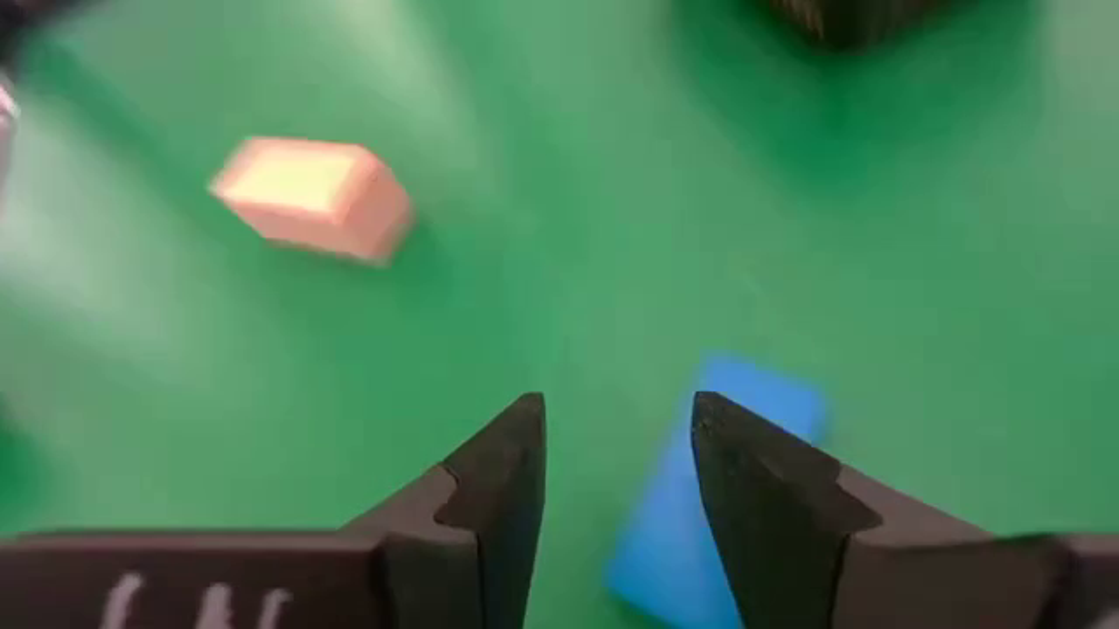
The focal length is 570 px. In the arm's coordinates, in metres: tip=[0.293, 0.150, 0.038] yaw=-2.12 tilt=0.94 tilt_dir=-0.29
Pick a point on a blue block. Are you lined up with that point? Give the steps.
Blue block: pixel (667, 575)
Where the gripper would land, going straight down: (650, 458)
Gap right in the image ≈ 0.002 m
Gap up in the image ≈ -0.027 m
Image right, in the arm's axes = (cos(yaw), sin(yaw)) = (cos(-2.12), sin(-2.12)) = (-0.522, -0.853)
Image up, in the arm's axes = (-sin(yaw), cos(yaw)) = (0.853, -0.522)
Move = gap right × image right + gap up × image up = 0.002 × (-0.522, -0.853) + (-0.027) × (0.853, -0.522) = (-0.024, 0.012) m
Target = tip + move = (0.293, 0.150) + (-0.024, 0.012) = (0.269, 0.162) m
Length of the move = √((-0.024)² + 0.012²) = 0.027 m
Lined up (within 0.02 m)? 0.027 ≥ 0.02, so no
